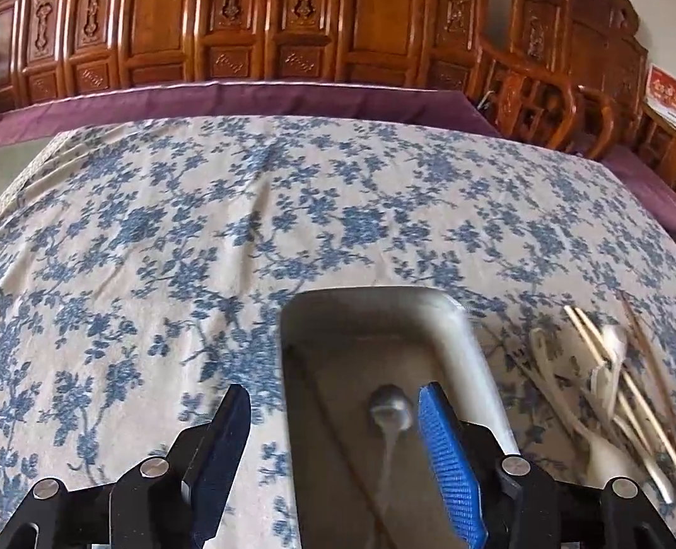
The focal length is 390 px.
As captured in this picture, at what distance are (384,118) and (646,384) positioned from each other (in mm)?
806

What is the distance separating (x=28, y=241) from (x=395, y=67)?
1126mm

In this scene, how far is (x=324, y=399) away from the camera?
24.9 centimetres

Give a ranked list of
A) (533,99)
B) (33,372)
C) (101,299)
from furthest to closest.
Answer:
(533,99), (101,299), (33,372)

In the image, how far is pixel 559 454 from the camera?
230mm

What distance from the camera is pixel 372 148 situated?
525mm

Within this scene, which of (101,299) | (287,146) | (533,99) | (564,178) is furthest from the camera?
(533,99)

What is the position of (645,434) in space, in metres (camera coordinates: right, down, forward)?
(0.274, 0.137, 0.241)

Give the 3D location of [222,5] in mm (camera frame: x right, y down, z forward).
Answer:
(-351, -833, 945)

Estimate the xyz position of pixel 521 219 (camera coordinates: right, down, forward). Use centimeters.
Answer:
(23.0, -7.1, 44.5)

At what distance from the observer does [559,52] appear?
1078 mm

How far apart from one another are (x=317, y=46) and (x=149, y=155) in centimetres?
82.2

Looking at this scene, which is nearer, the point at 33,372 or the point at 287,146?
the point at 33,372

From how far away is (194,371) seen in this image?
0.825 ft

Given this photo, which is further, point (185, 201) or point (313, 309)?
point (185, 201)

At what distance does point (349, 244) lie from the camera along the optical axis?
0.37 meters

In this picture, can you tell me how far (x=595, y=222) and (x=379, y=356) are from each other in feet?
1.40

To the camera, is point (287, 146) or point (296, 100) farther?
point (296, 100)

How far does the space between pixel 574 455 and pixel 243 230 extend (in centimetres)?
34.8

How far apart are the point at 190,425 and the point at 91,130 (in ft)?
1.77

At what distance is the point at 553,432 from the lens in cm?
24.4

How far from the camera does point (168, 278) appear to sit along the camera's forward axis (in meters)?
0.31

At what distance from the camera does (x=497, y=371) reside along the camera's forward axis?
0.28 meters
